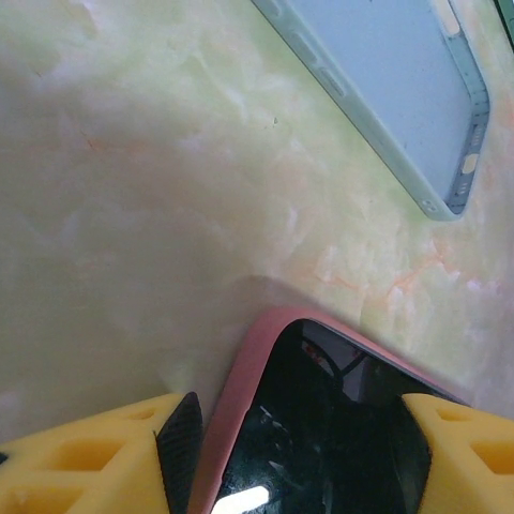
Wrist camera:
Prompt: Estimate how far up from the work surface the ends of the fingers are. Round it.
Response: approx. 2 centimetres

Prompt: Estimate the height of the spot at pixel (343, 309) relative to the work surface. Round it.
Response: approx. 0 centimetres

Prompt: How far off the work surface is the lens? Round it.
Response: approx. 9 centimetres

